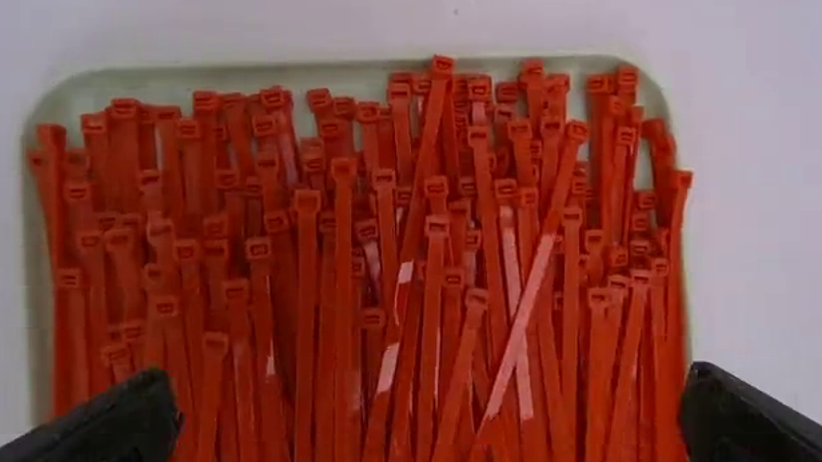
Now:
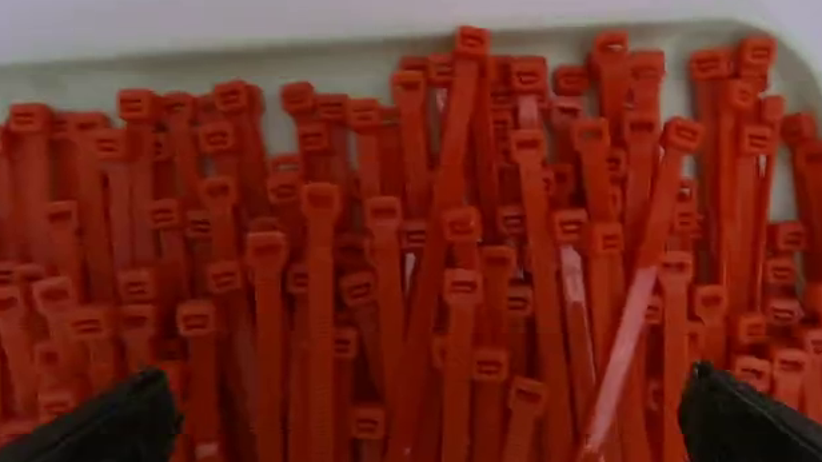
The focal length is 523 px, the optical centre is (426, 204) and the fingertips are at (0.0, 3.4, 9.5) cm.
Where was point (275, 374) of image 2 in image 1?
[312, 286]
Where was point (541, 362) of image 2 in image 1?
[485, 278]
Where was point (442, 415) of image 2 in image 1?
[422, 312]
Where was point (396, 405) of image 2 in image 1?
[392, 306]
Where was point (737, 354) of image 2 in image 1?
[609, 274]
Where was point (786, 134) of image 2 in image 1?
[646, 132]
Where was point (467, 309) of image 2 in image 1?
[439, 241]
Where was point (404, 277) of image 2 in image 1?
[396, 223]
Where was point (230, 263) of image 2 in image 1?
[279, 212]
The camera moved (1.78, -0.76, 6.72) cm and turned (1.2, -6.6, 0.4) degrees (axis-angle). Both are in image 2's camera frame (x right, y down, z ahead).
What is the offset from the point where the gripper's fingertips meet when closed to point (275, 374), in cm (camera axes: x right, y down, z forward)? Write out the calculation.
Match in image 1: (312, 286)
Lens distortion: small
Without the rotation = (312, 286) rotated by (-1.2, 6.6, -0.4) degrees = (374, 296)
Parallax in x = 374 - 275 = 99 px
Pixels from centre = 374 - 426 = -52 px
Depth = (focal length * move right - pixels from centre * move ahead) / parallax = (523 * 1.78 - (-52) * 6.72) / 99 = (930.94 - (-349.44)) / 99 = 1280.38 / 99 = 12.9 cm
Right of the camera = (x - centre x) * depth / focal length = (275 - 426) * 12.9 / 523 = -3.7 cm
Down from the camera = (y - centre y) * depth / focal length = (374 - 204) * 12.9 / 523 = 4.2 cm
From the fingertips = (right, down, depth) - fingertips = (-3.7, 4.2, 12.9) - (0.0, 3.4, 9.5) = (-3.7, 0.8, 3.4) cm
Is that point where the fingertips would close? no
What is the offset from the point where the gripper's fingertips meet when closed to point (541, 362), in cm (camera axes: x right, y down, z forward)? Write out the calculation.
Match in image 1: (485, 278)
Lens distortion: small
Without the rotation = (485, 278) rotated by (-1.2, 6.6, -0.4) degrees = (548, 290)
Parallax in y = 290 - 362 = -72 px
Pixels from centre = 290 - 204 = 86 px
Depth = (focal length * move down - pixels from centre * move ahead) / parallax = (523 * (-0.76) - 86 * 6.72) / (-72) = (-397.48 - 577.92) / (-72) = -975.4 / (-72) = 13.5 cm
Right of the camera = (x - centre x) * depth / focal length = (541 - 426) * 13.5 / 523 = 3.0 cm
Down from the camera = (y - centre y) * depth / focal length = (362 - 204) * 13.5 / 523 = 4.1 cm
From the fingertips = (right, down, depth) - fingertips = (3.0, 4.1, 13.5) - (0.0, 3.4, 9.5) = (3.0, 0.7, 4.0) cm
Is that point where the fingertips would close? no
